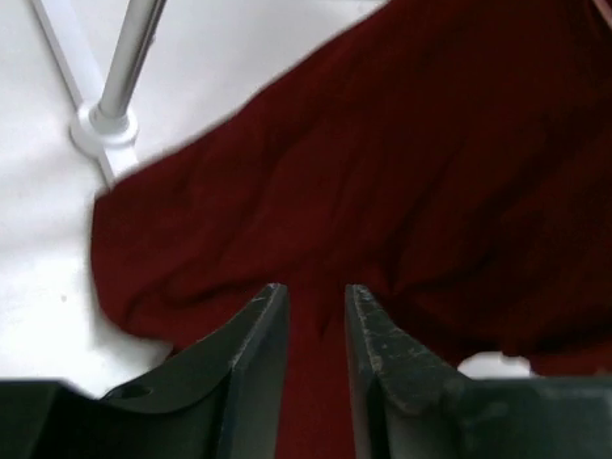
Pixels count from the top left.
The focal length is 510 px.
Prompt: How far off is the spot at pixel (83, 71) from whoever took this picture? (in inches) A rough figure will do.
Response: The camera is 21in from the spot at pixel (83, 71).

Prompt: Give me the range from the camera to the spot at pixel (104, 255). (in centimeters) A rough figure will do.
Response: That's 47cm.

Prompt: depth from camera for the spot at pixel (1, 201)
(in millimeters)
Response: About 456mm from the camera.

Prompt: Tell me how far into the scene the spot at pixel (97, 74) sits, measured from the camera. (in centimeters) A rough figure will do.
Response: 53cm.

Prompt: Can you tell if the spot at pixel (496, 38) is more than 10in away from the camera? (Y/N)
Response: Y

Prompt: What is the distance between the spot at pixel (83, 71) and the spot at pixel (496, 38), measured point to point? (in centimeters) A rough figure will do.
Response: My estimate is 39cm.

